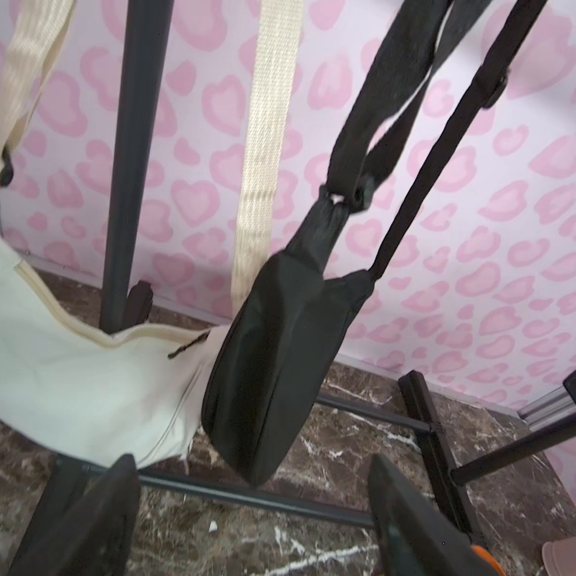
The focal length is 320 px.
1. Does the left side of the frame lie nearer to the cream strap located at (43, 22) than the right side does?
yes
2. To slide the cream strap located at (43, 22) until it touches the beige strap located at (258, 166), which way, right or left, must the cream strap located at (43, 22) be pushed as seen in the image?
right
